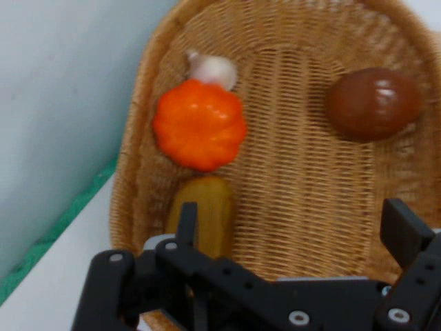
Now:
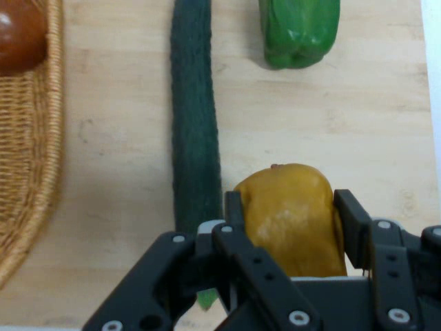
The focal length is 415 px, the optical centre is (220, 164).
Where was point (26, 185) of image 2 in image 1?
[369, 250]
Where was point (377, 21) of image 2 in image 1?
out of view
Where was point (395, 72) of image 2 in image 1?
out of view
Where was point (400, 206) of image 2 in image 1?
out of view
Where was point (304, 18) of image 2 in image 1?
out of view
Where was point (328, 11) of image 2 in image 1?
out of view
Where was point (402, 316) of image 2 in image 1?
on the gripper
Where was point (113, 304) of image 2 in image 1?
on the gripper
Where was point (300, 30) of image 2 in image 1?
out of view
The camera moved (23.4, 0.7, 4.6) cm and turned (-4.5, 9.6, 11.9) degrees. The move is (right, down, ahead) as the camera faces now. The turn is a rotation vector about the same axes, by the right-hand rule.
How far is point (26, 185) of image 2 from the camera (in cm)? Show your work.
In image 1: (369, 250)
Lens distortion: small
Without the rotation = (369, 250) rotated by (4.5, -9.6, -11.9) degrees = (304, 190)
Parallax in x = 304 − 26 = 278 px
Pixels from centre = 304 − 220 = 84 px
Depth = (focal length × move right − pixels from centre × move ahead) ÷ parallax = (415 × 23.4 − 84 × 4.6) ÷ 278 = (9711 − 386.4) ÷ 278 = 9324.6 ÷ 278 = 33.5 cm
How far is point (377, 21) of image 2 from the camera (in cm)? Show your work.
In image 1: out of view, so can't triangulate
Estimated depth ≈ 39.3 cm
